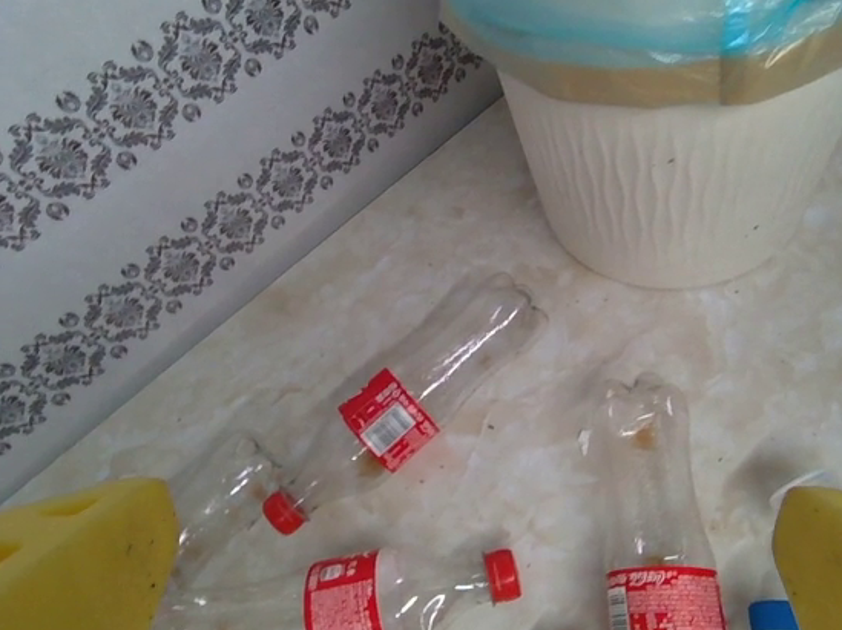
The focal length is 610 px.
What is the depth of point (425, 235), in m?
0.569
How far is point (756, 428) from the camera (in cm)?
40.4
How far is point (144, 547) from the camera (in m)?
0.087
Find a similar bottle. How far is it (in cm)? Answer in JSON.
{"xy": [661, 580], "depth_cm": 31.6}
